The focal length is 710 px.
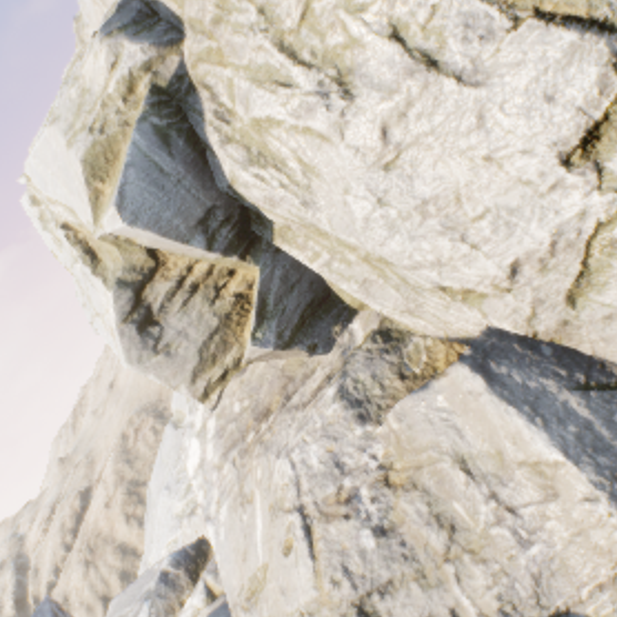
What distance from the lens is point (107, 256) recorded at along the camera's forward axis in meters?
18.0

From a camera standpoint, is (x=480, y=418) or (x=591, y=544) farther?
(x=480, y=418)

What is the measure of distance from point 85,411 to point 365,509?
57.6 metres

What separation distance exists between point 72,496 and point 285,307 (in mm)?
32576

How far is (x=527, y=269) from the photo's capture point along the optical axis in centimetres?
1181

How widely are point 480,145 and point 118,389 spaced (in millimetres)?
46674

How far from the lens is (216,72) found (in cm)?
1423

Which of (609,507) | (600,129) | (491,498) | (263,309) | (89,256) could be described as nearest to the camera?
(600,129)

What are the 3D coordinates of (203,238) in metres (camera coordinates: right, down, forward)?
(-2.34, -1.52, 15.30)

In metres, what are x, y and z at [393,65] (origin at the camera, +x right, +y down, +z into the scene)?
(1.28, -3.78, 11.24)

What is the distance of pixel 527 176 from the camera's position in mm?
10775

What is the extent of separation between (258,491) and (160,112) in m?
8.69

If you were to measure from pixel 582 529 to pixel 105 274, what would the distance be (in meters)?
12.3

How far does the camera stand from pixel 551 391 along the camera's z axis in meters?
12.1

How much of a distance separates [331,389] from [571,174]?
683 centimetres

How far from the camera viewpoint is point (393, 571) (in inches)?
519

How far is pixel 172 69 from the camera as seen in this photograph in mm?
14975

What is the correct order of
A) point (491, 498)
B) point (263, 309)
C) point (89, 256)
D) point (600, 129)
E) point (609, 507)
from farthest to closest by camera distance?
1. point (89, 256)
2. point (263, 309)
3. point (491, 498)
4. point (609, 507)
5. point (600, 129)

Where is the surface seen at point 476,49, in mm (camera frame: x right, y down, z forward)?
(2322, -3651, 10312)

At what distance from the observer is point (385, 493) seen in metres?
13.8

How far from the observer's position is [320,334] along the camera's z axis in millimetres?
16122

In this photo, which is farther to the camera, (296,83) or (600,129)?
(296,83)

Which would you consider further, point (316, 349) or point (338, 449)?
point (316, 349)
